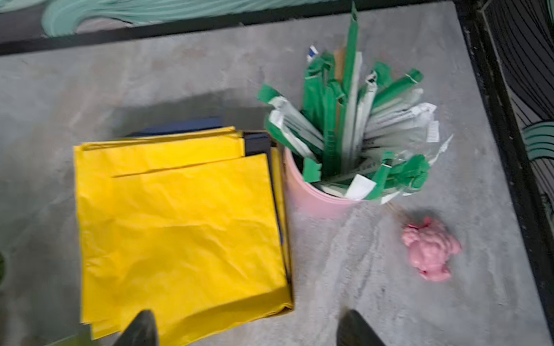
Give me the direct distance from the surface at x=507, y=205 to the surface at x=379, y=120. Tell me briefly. The surface at x=507, y=205 and the surface at x=379, y=120 are 280 millimetres apart.
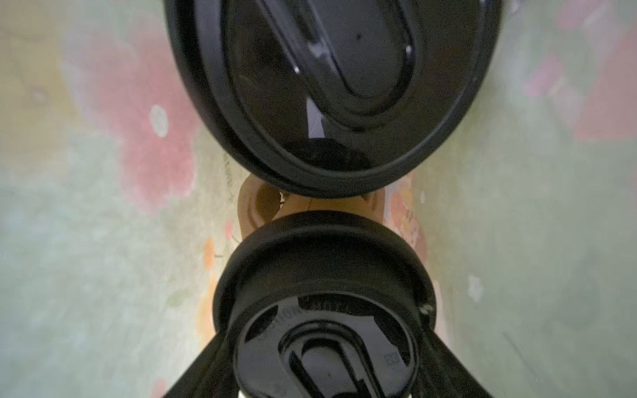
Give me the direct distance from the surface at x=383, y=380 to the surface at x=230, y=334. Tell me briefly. The surface at x=383, y=380 and the surface at x=230, y=334 are 54 millimetres apart.
